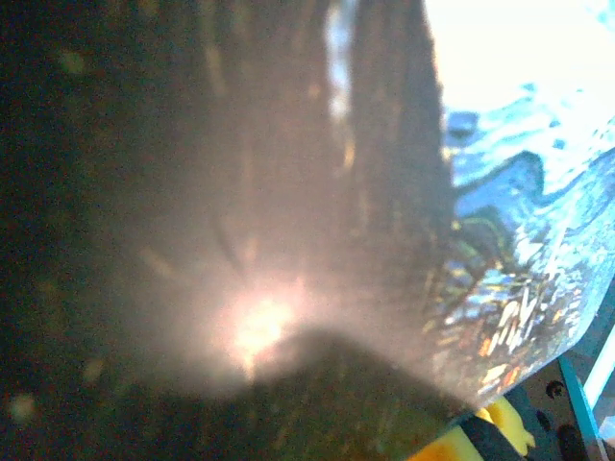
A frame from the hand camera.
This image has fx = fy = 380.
Depth estimate for the surface at x=438, y=400, please.
Answer: 0.051 m
